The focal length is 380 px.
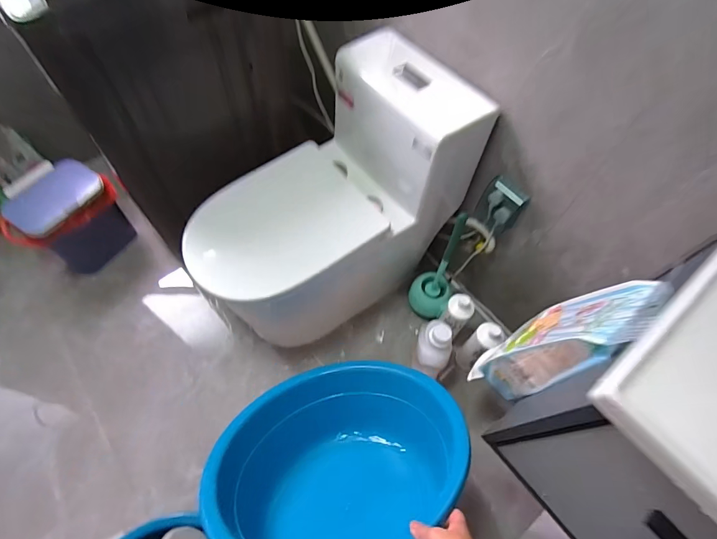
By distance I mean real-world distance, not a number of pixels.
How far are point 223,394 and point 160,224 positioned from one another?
0.54 m

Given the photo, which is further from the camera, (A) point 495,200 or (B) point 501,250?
(B) point 501,250

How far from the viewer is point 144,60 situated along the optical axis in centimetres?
79.0

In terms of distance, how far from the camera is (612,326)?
1.740ft

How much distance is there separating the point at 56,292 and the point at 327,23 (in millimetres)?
1215

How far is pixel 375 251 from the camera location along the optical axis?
1.06 m

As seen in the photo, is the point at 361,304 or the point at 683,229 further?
the point at 361,304

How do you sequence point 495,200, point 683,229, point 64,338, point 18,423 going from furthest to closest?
point 64,338
point 18,423
point 495,200
point 683,229

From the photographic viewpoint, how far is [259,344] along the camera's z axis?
1.20 m

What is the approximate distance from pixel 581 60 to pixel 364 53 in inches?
18.51

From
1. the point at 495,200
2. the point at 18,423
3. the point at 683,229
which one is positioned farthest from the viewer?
the point at 18,423

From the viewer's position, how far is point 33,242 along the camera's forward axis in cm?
114.4

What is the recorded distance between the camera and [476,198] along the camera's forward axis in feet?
3.36

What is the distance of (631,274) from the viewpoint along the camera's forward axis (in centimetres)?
80.4

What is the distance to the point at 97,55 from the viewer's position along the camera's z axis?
72.5 centimetres

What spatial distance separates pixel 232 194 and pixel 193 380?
57.2cm

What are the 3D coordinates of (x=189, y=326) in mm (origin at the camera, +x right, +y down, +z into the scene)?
(-542, 183, 1222)

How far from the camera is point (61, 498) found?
1.05 m

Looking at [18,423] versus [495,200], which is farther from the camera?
[18,423]

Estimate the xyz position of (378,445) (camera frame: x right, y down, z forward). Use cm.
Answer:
(4.4, 39.6, 85.7)

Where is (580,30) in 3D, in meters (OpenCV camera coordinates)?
(0.376, -0.404, 0.647)

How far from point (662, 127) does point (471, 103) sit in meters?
0.34

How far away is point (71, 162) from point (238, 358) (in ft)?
2.59
